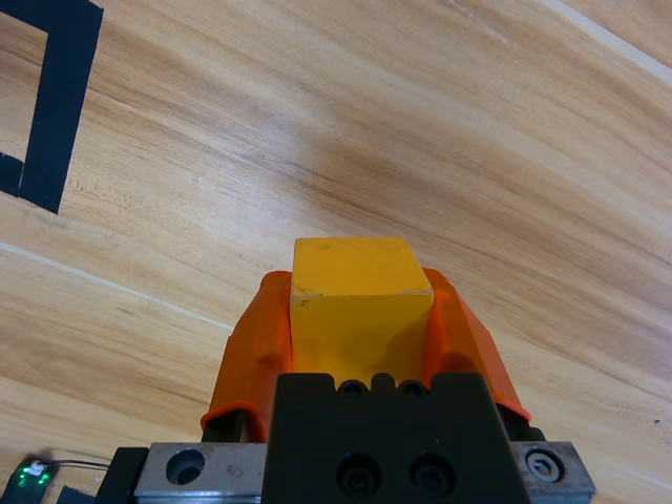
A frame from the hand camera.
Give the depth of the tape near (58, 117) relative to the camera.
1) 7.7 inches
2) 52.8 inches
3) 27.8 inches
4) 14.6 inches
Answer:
1)
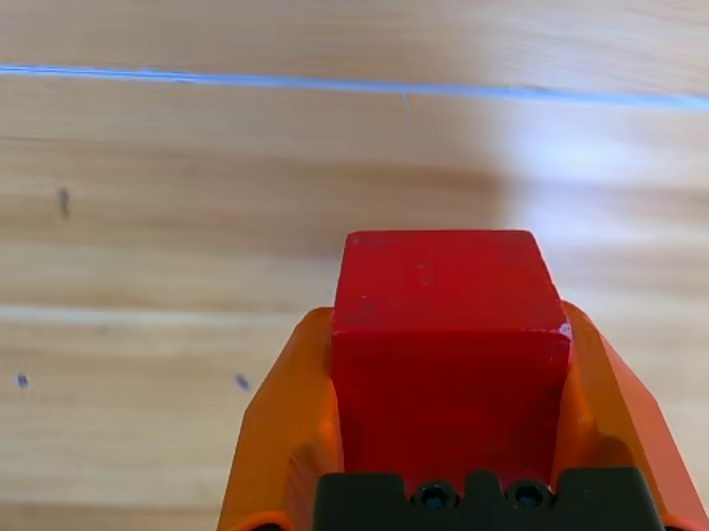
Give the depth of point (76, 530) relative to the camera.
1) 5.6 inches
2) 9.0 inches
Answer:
2)
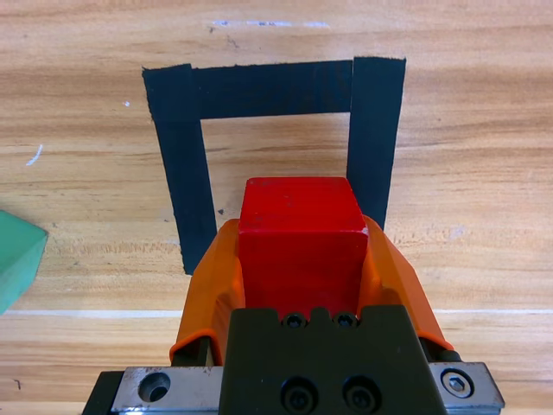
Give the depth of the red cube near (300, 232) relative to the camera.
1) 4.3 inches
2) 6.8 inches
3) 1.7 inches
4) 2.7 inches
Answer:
1)
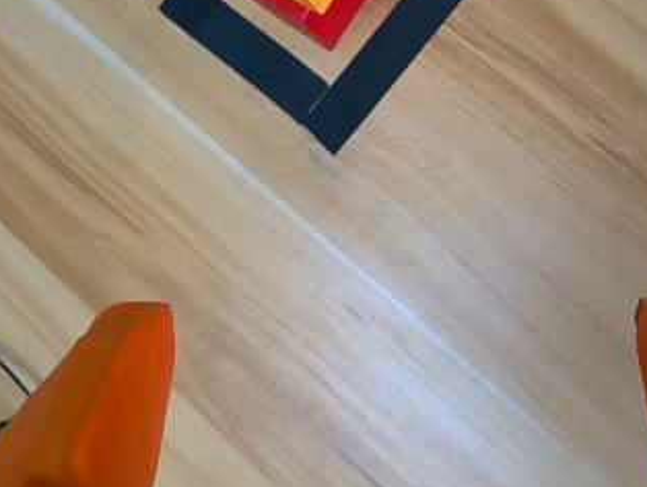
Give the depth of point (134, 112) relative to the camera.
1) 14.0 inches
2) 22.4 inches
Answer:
1)
